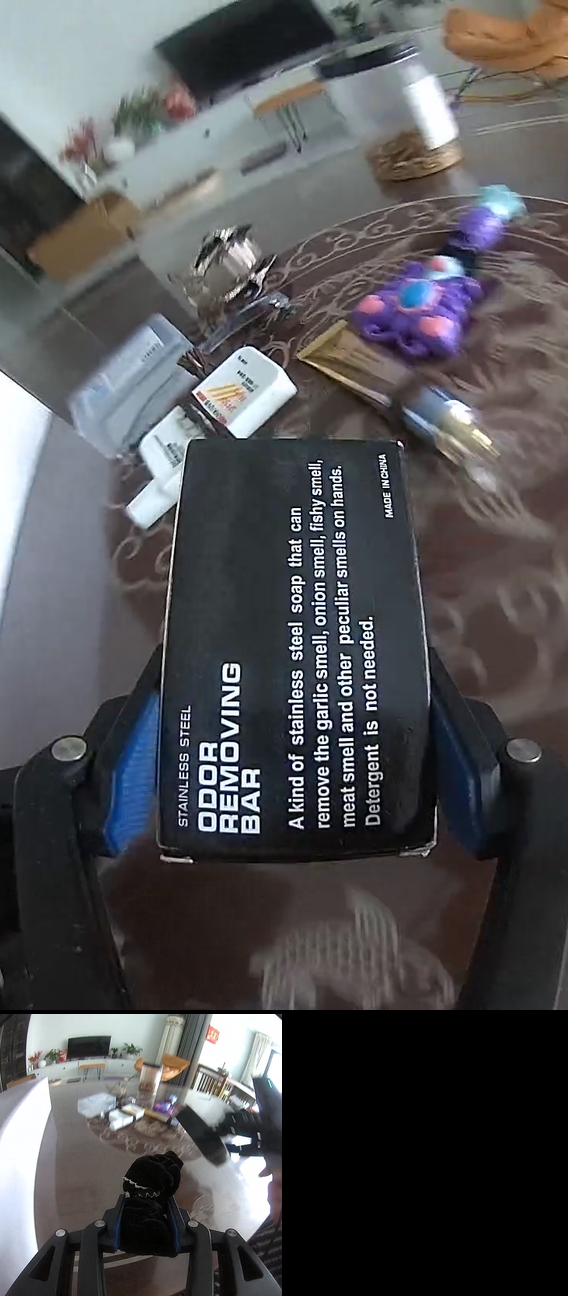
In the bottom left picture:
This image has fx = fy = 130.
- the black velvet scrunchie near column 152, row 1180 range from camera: 4.3 in.
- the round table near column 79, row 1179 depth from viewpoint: 7.1 in.
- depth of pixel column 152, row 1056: 98.9 in.
